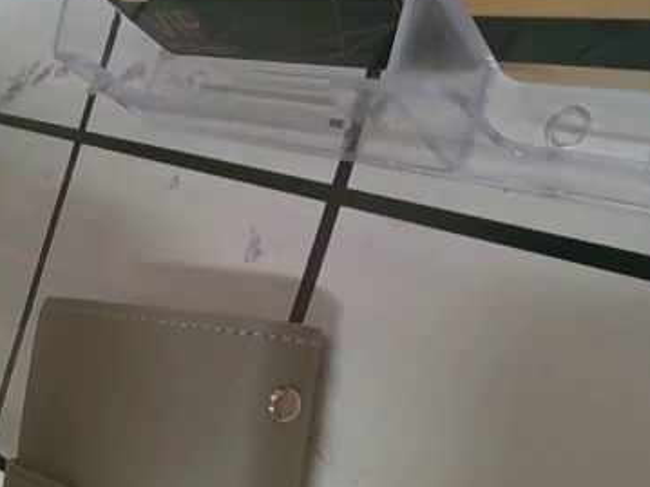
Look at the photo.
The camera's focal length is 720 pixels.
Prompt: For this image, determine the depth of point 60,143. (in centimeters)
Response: Approximately 21.9 cm.

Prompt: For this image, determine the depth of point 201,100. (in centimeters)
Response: Approximately 18.4 cm.

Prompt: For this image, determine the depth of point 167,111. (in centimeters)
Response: Approximately 19.2 cm.

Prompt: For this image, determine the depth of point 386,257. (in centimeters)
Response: Approximately 14.3 cm.

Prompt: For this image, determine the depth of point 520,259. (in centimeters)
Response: Approximately 12.7 cm.

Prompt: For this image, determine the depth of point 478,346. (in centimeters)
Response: Approximately 12.8 cm.

